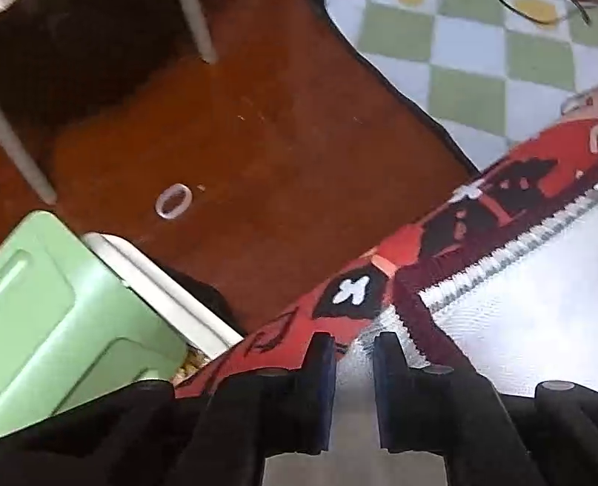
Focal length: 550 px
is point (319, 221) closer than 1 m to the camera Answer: Yes
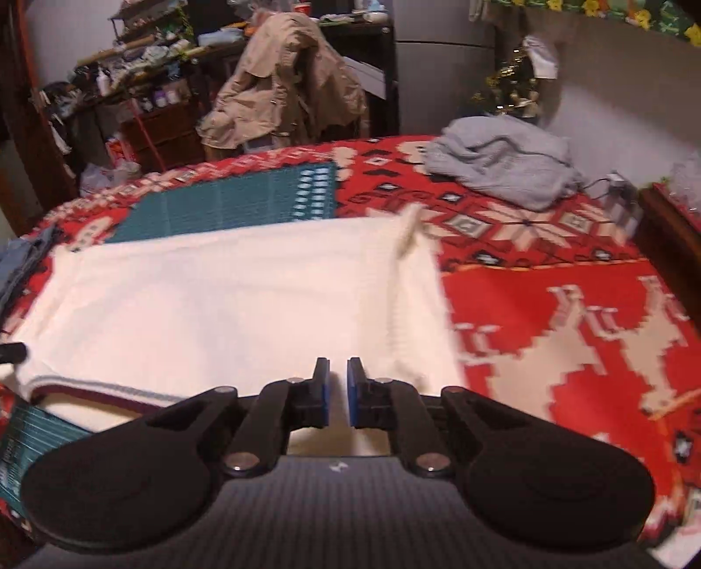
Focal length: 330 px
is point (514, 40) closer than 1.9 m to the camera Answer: Yes
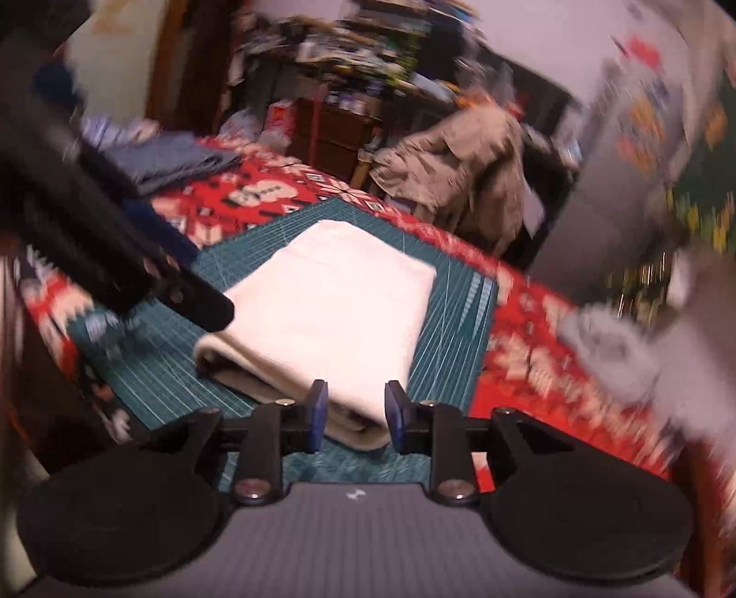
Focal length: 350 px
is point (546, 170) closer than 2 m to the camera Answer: Yes
